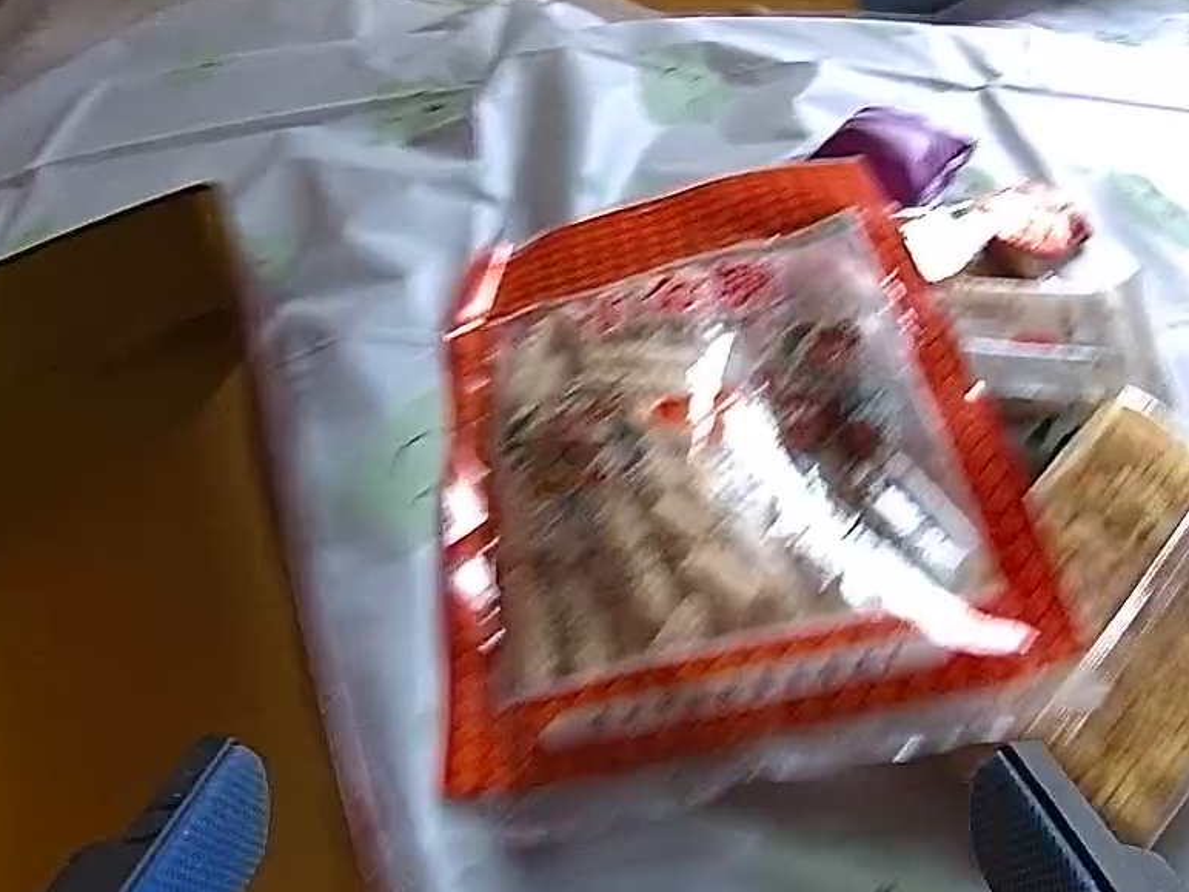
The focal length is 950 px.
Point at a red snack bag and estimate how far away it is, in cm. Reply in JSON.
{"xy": [740, 538], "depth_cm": 21.6}
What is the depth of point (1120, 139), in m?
0.385
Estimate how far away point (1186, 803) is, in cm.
19.0
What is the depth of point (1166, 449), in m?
0.209
